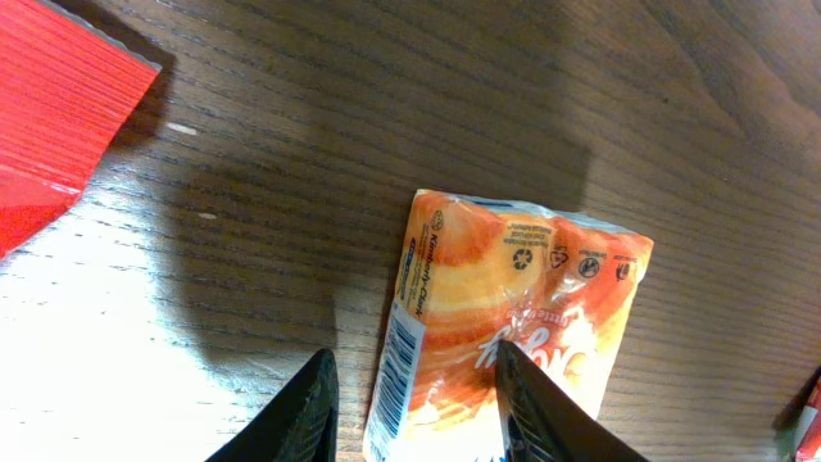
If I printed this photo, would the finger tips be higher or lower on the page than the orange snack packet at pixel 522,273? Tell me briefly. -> The finger tips are lower in the photo.
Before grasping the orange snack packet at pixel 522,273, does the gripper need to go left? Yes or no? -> no
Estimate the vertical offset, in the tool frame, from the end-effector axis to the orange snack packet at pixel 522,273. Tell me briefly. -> Move the gripper 2.5 cm up.
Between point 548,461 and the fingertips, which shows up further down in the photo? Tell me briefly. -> Point 548,461 is further down in the photo.
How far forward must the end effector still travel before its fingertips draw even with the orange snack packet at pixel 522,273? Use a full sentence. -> Depth-wise, along the approach, the orange snack packet at pixel 522,273 lies in front of the fingers by 0.6 cm.
